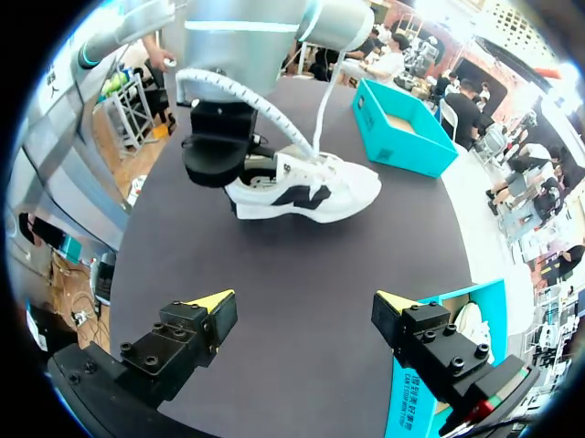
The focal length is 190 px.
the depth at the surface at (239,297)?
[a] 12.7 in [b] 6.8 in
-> [a]
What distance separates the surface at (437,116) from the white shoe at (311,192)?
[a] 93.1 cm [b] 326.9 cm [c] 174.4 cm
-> [b]
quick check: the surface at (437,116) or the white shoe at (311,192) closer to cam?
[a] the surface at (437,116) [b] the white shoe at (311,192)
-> [b]
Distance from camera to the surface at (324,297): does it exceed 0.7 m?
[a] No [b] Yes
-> [a]
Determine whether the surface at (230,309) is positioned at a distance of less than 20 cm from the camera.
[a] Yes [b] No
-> [a]
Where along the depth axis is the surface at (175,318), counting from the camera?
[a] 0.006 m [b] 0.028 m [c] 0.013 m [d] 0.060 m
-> [d]
